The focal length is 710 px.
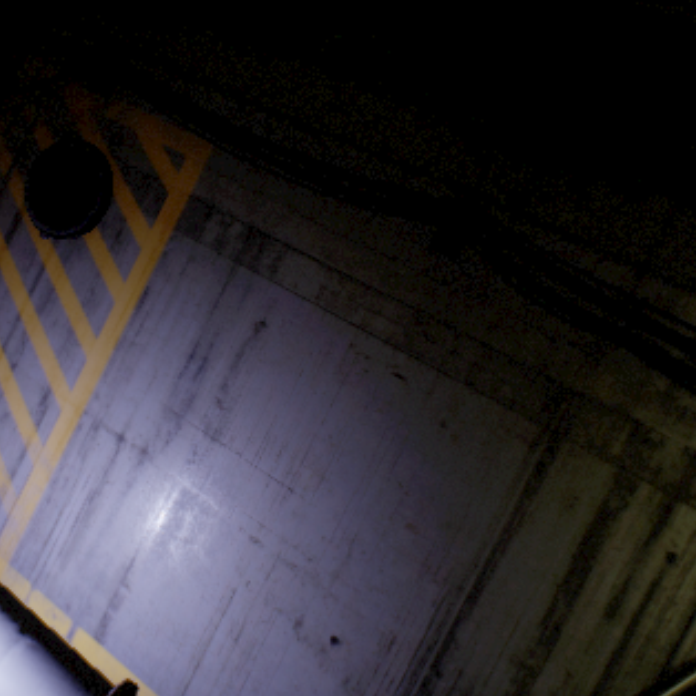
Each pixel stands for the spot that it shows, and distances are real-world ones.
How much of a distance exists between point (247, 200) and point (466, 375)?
6.33ft

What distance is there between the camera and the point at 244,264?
5.12m

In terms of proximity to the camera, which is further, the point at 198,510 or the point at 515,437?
the point at 198,510

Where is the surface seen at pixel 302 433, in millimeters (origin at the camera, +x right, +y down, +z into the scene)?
(-349, 551, 5065)

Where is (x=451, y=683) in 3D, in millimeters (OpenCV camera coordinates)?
(549, 1967, 4922)

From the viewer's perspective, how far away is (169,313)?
17.2 ft

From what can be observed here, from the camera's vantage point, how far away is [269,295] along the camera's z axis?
5092 millimetres

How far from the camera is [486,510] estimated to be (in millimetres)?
4850

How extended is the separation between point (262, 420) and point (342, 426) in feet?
1.85

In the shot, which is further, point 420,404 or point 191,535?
point 191,535

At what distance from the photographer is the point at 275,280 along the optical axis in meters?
5.08

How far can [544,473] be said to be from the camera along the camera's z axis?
4.78m

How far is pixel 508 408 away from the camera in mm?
4802

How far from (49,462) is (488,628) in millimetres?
3267

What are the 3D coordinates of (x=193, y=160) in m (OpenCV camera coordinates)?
(-1.18, -1.44, 5.19)

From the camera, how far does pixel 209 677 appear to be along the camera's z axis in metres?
5.23

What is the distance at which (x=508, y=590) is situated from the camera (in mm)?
4839

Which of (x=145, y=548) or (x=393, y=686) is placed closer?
(x=393, y=686)

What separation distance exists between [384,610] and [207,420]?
1658mm

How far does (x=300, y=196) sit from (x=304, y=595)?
2.69 metres

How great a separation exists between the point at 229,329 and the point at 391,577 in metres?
1.91

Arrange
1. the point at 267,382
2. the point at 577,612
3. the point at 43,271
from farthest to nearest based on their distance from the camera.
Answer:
the point at 43,271 > the point at 267,382 > the point at 577,612

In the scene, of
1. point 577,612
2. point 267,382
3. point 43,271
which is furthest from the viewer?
point 43,271
